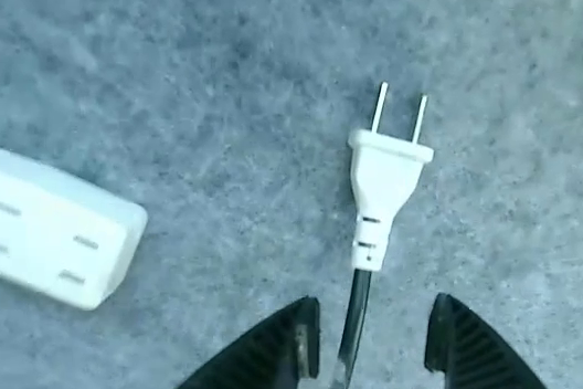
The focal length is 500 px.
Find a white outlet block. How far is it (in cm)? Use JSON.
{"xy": [59, 232], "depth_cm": 13.9}
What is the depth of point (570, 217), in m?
0.16
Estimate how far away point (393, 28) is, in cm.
14.0
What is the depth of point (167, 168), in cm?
15.1
